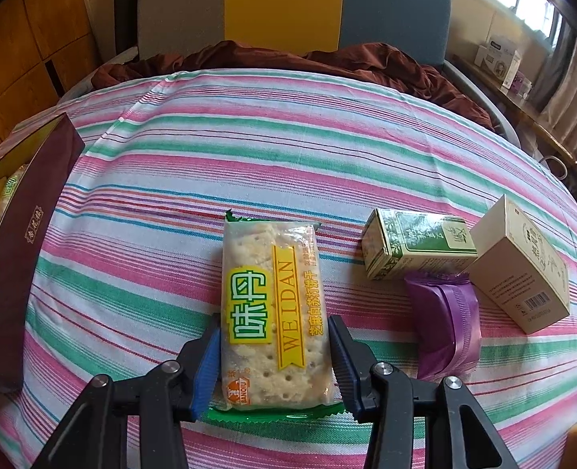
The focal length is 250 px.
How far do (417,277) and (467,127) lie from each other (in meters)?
0.312

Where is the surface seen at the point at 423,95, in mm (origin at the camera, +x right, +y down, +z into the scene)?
(296, -307, 416)

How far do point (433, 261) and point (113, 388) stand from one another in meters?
0.164

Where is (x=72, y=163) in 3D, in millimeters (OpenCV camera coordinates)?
(-229, -85, 181)

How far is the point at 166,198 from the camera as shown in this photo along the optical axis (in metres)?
0.162

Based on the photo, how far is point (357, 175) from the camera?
0.186 m

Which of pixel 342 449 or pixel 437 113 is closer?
pixel 342 449

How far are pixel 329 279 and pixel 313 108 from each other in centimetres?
19.1

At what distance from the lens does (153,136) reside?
0.671 feet

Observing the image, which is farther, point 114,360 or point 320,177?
point 320,177

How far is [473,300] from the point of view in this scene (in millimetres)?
102

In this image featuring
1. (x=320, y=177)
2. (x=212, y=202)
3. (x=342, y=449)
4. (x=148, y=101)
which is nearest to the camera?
(x=342, y=449)

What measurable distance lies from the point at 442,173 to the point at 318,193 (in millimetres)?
138

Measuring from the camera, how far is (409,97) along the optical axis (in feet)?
0.960

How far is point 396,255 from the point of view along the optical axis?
11.9 centimetres

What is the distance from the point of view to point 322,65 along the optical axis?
311 mm

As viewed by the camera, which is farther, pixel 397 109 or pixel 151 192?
pixel 397 109

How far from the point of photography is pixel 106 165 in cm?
19.0

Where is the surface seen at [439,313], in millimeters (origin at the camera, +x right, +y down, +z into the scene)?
(75, 37, 100)

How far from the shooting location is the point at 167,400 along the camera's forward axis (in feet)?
0.181

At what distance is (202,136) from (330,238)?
0.147 meters

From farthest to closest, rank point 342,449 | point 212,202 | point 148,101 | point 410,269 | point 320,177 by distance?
1. point 148,101
2. point 320,177
3. point 212,202
4. point 410,269
5. point 342,449

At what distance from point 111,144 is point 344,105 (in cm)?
26.3
